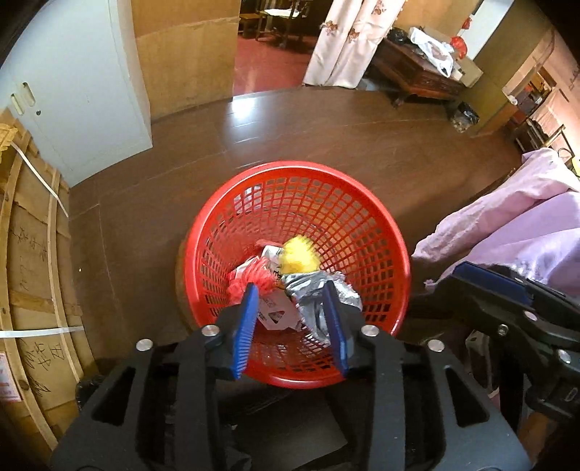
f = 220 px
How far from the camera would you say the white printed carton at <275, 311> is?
Somewhere near 0.309 m.
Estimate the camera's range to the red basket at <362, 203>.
The depth is 0.228 m.
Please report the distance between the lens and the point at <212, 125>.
0.973 m or so.
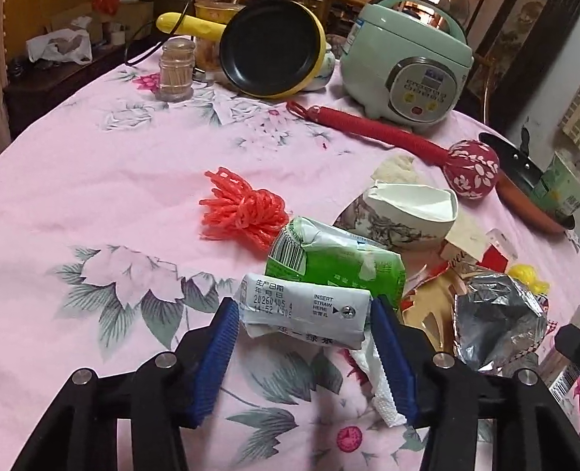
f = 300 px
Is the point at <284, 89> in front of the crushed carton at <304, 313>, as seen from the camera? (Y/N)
N.
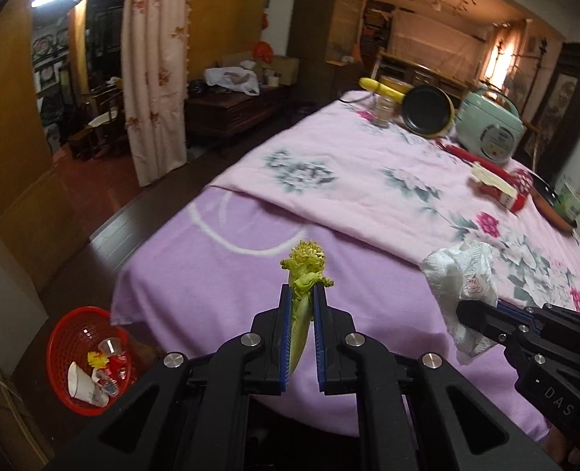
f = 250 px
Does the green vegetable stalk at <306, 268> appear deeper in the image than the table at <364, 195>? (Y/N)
N.
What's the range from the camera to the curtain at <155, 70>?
1.170 m, roughly.
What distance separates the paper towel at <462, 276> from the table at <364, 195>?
approx 0.212 m
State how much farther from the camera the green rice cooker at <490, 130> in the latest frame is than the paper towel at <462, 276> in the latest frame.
My estimate is 0.341 m.
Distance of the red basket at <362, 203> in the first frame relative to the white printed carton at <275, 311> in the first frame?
Roughly 0.194 m.
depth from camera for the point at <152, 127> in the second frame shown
The camera is 0.280 m from the point at <152, 127> in the second frame shown.
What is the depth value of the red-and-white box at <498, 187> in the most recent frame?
0.350 m.
